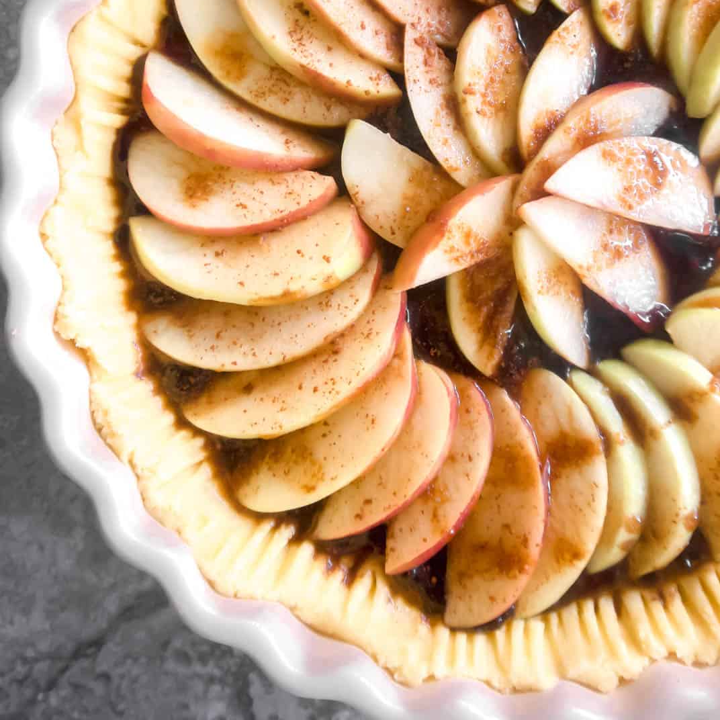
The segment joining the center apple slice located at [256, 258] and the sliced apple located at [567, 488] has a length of 106 mm.
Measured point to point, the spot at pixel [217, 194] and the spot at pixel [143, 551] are 98 mm apart.
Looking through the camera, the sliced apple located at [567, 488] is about 411 mm away.
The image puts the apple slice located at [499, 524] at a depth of 411 mm.
